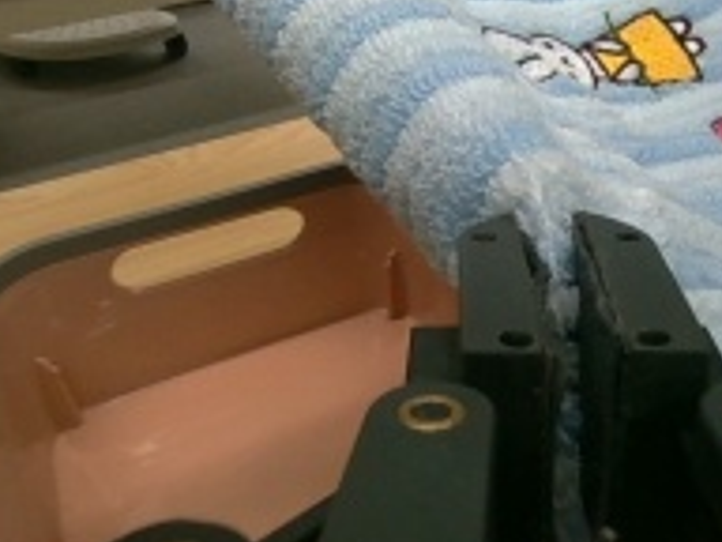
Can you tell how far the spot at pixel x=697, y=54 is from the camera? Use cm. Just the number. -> 18.3
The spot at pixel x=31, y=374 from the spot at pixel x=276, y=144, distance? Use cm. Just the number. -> 25.1
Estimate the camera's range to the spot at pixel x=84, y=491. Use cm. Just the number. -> 35.4
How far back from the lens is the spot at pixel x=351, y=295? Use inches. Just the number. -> 16.0
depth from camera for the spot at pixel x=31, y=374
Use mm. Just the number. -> 355
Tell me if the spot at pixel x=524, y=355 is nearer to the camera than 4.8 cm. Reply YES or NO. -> NO
